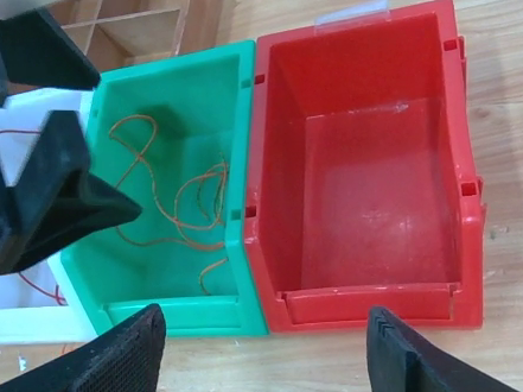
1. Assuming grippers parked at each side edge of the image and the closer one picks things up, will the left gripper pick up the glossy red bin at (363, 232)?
No
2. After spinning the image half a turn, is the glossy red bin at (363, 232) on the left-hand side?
Yes
